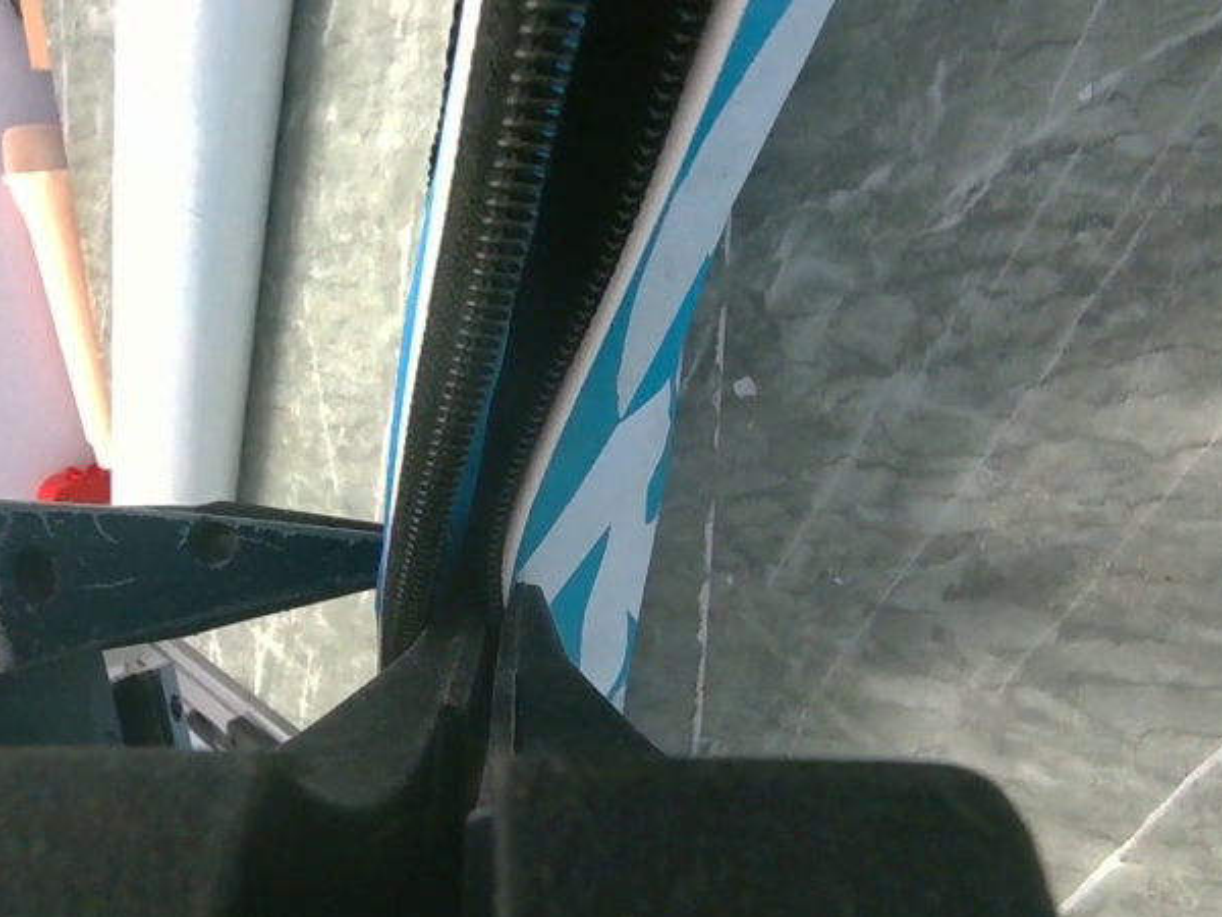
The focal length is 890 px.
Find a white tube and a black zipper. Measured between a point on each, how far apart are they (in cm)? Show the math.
White tube: at (202, 49), depth ≈ 33.4 cm
Black zipper: at (579, 60), depth ≈ 7.9 cm
Difference across the image ≈ 18.2 cm
Depth difference = 33.4 - 7.9 = 25.5 cm
Total distance = sqrt(difference across the image^2 + depth difference^2) = sqrt(18.2^2 + 25.5^2) = 31.3 cm
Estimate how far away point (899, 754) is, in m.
0.248
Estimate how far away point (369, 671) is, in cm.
45.3
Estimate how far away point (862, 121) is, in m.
0.214
